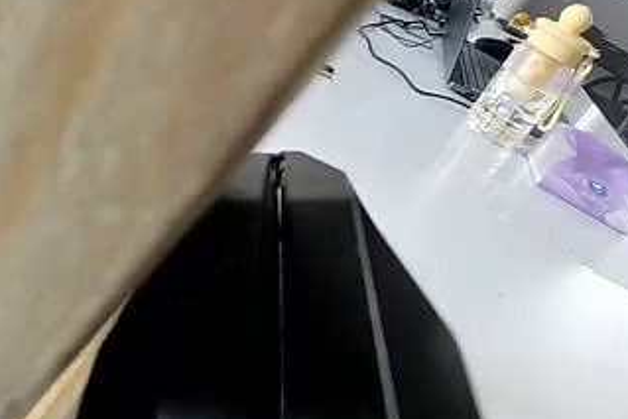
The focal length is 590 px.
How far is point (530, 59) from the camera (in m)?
0.74
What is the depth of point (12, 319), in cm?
6.4
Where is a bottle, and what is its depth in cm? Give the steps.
Position in the image: (526, 95)
Endpoints: (509, 54), (567, 95)
Apparent size = sqrt((567 - 509)^2 + (95 - 54)^2) = 71 px
True size: about 8.5 cm
Depth = focal length * true size / apparent size = 590 * 8.5 / 71 = 70.6 cm
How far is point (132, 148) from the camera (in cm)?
5.3
